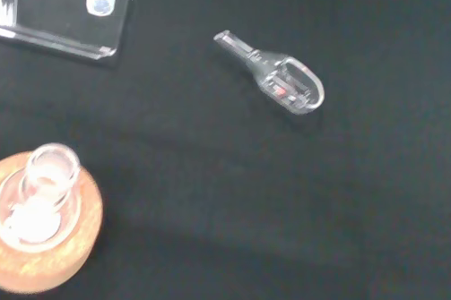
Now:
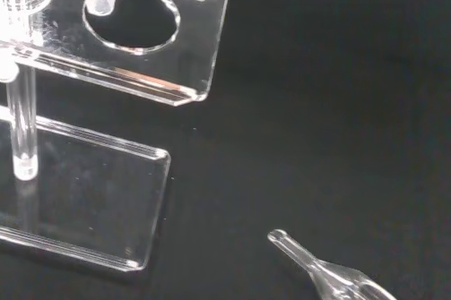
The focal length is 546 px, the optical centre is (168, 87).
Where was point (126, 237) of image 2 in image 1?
[98, 34]
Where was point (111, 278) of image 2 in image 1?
[87, 62]
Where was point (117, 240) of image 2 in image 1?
[90, 35]
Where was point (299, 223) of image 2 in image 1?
[238, 32]
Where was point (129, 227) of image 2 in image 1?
[100, 26]
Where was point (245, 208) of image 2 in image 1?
[195, 20]
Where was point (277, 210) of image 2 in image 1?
[221, 22]
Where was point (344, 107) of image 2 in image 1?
out of view
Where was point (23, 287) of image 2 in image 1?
[15, 61]
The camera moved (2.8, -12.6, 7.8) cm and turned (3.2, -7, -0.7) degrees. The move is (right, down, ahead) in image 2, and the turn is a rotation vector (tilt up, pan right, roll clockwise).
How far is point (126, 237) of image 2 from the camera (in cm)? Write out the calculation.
Match in image 1: (98, 34)
Lens distortion: small
Without the rotation = (98, 34) rotated by (-3.2, 7, 0.7) degrees = (166, 65)
Disparity in y = 65 - 237 = -172 px
Pixels from centre = 65 - 87 = -22 px
Depth = (focal length * move down - pixels from centre * move ahead) / disparity = (546 * (-12.6) - (-22) * 7.8) / (-172) = (-6879.6 - (-171.6)) / (-172) = -6708 / (-172) = 39.0 cm
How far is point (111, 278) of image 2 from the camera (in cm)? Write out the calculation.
Match in image 1: (87, 62)
Lens distortion: small
Without the rotation = (87, 62) rotated by (-3.2, 7, 0.7) degrees = (154, 92)
Disparity in y = 92 - 278 = -186 px
Pixels from centre = 92 - 87 = 5 px
Depth = (focal length * move down - pixels from centre * move ahead) / disparity = (546 * (-12.6) - 5 * 7.8) / (-186) = (-6879.6 - 39) / (-186) = -6918.6 / (-186) = 37.2 cm
